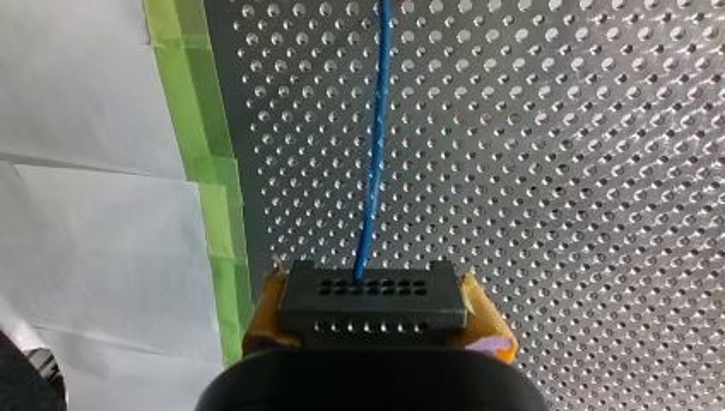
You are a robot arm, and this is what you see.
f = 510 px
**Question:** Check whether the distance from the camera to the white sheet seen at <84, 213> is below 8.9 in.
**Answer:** Nope

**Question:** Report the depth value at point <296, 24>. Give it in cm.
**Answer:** I'd estimate 38.6 cm.

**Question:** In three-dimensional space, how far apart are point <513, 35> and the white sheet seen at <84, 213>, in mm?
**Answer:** My estimate is 438 mm.

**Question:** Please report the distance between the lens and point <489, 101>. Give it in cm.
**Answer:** It's about 38.8 cm away.

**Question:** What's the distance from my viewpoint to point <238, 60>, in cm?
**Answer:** It's roughly 40.8 cm from the lens.

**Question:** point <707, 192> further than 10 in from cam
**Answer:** Yep

